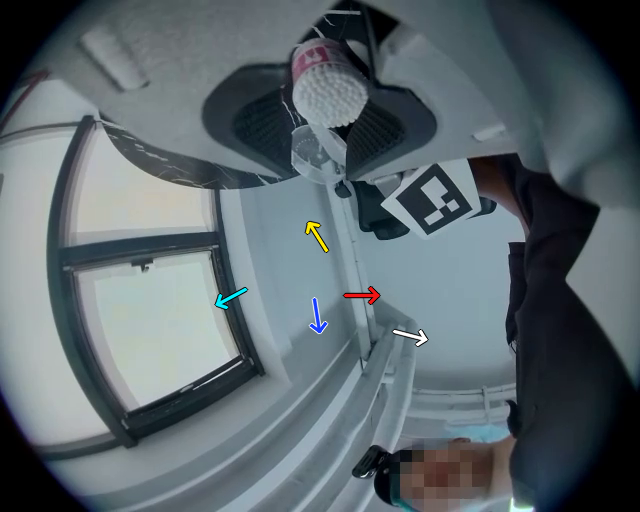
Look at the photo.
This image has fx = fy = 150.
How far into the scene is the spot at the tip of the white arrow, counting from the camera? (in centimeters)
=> 122.7
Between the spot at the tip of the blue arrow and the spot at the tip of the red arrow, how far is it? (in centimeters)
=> 79.3
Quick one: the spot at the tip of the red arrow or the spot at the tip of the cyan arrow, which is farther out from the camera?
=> spot at the tip of the red arrow
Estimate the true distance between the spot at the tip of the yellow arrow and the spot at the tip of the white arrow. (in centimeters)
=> 158.8
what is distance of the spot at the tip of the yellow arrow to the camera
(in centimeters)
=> 107.8
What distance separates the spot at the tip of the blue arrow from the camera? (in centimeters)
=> 95.6
